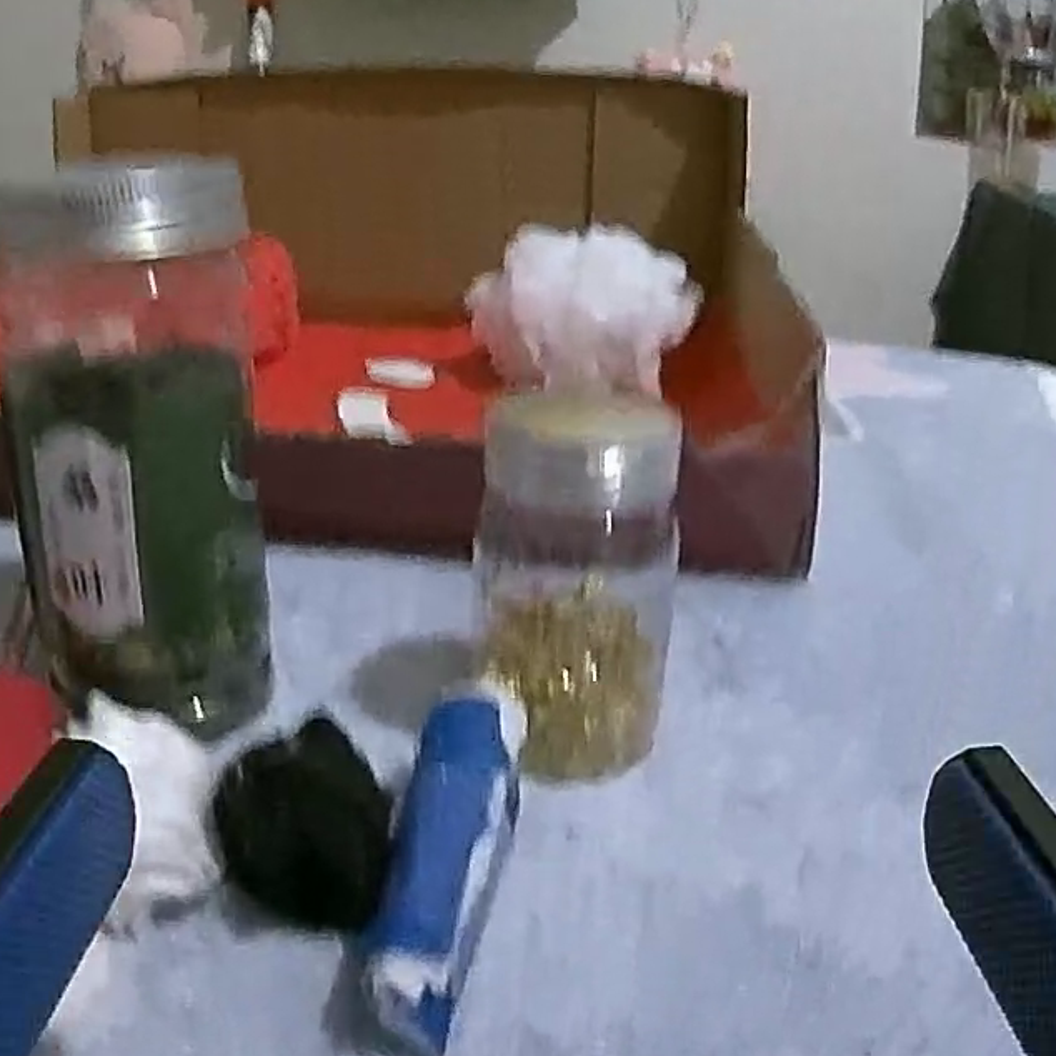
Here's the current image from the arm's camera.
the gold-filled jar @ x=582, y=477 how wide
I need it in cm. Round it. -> 4cm
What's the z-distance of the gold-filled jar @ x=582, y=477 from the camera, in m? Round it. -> 0.19m
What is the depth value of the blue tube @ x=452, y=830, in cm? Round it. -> 17cm
